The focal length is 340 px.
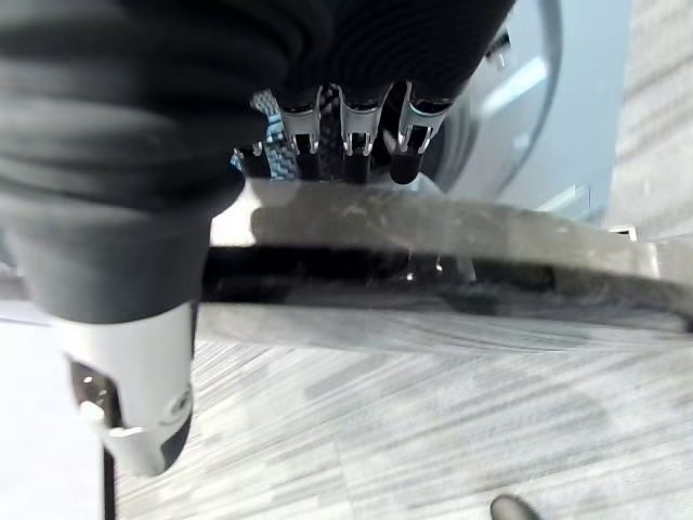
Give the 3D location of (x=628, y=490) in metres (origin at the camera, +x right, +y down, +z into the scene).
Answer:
(0.397, 0.284, 0.446)

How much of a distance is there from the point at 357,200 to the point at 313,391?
28.91 inches

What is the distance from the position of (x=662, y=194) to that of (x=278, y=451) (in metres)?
0.87

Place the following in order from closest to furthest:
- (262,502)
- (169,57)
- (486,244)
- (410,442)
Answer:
(169,57) → (486,244) → (410,442) → (262,502)

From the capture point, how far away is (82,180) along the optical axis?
4.7cm

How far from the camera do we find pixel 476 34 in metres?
0.07

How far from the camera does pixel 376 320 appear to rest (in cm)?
13.5

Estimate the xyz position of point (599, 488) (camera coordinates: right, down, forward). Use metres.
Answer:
(0.370, 0.291, 0.464)

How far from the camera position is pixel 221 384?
98.0 centimetres

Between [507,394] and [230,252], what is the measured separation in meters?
0.58

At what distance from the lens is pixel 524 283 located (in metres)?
0.12

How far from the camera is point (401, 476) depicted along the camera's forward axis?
63.1 cm

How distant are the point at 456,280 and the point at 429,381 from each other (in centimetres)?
56.8

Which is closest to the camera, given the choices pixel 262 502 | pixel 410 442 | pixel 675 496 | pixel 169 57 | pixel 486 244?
pixel 169 57

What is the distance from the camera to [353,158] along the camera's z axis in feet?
0.49

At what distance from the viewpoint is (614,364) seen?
1.572 ft

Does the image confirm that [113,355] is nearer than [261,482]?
Yes

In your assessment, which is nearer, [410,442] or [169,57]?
[169,57]

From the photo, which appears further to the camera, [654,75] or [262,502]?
[262,502]

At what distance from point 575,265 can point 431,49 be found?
93 mm

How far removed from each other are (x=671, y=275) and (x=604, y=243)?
0.03 metres

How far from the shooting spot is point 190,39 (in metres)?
0.04

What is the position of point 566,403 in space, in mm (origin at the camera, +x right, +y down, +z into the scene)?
(349, 187, 503)
